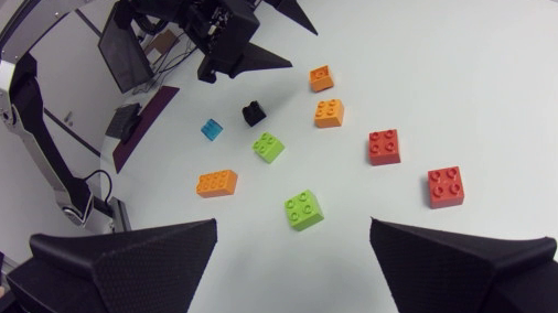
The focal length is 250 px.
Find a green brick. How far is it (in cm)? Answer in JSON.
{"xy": [302, 208], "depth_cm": 25.4}
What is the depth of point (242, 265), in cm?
27.3
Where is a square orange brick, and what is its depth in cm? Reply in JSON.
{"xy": [320, 75], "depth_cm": 36.0}
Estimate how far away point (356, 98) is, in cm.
32.9
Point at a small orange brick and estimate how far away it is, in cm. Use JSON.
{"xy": [216, 183], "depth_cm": 34.3}
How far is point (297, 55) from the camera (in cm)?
47.1
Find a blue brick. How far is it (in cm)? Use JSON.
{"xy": [212, 129], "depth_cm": 43.7}
